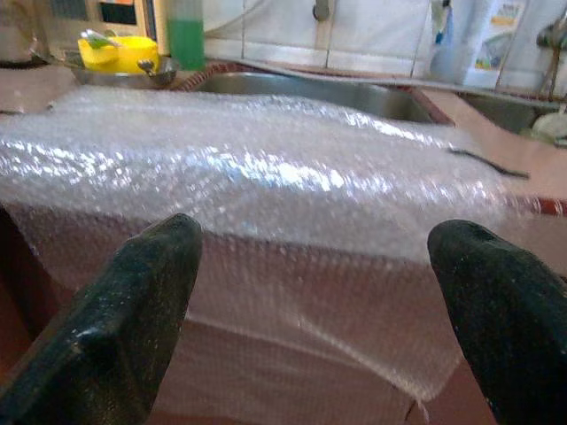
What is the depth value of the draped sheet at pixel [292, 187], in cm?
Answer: Looks like 30.2cm.
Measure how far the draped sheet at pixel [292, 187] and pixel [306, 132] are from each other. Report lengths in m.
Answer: Close to 0.076m.
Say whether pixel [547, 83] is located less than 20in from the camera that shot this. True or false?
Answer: false
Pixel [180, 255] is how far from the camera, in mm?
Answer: About 84mm from the camera.
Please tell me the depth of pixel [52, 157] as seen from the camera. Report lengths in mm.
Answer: 310mm, roughly.
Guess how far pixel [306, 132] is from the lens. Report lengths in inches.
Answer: 13.7in, roughly.
